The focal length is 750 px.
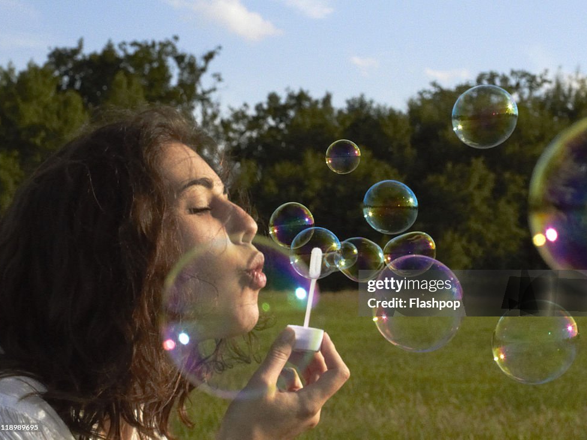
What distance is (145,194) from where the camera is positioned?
1.69 meters

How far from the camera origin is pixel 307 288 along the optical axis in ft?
28.4

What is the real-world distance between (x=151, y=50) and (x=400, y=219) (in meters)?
25.8

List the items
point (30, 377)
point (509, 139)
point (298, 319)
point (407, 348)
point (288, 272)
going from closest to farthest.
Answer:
point (30, 377)
point (407, 348)
point (288, 272)
point (298, 319)
point (509, 139)

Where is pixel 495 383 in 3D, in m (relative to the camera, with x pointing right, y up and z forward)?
(1.56, -1.26, 5.73)

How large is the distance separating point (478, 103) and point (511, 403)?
2026mm

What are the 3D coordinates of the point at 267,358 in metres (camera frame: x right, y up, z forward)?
(-0.06, -0.31, 1.66)

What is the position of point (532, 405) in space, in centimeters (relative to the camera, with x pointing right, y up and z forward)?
(160, -124, 497)

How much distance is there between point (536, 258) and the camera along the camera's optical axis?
20969mm

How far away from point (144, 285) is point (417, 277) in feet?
11.8

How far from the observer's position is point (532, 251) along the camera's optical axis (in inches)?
824

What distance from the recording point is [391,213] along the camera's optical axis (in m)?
4.90

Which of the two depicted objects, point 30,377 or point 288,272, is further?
point 288,272

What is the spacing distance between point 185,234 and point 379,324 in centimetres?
247

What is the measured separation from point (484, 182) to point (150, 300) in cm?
2011

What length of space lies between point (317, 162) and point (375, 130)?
3.13 metres

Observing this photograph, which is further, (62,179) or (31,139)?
(31,139)

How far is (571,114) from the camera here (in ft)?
78.3

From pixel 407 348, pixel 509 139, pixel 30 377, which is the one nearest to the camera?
pixel 30 377

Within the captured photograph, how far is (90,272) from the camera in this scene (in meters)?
1.61

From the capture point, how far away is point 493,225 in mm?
20447

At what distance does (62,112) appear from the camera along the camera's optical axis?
22.9 metres

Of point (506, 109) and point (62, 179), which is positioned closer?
point (62, 179)
